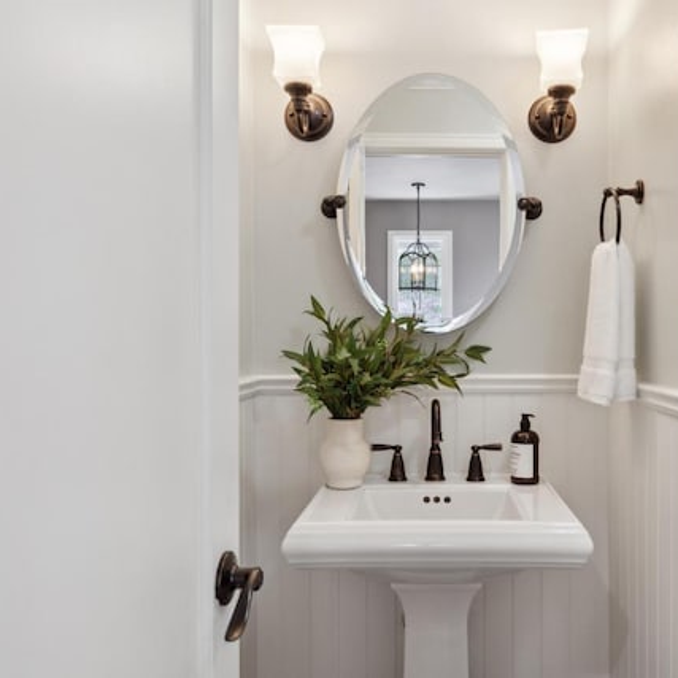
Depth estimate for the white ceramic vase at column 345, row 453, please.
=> I'd say 66.9 inches.
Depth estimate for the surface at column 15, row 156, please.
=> I'd say 23.7 inches.
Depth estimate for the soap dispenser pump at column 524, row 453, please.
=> I'd say 69.0 inches.
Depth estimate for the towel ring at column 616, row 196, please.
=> I'd say 65.6 inches.
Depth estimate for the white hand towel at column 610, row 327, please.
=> I'd say 62.9 inches.
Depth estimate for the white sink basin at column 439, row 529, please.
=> I'd say 55.1 inches.
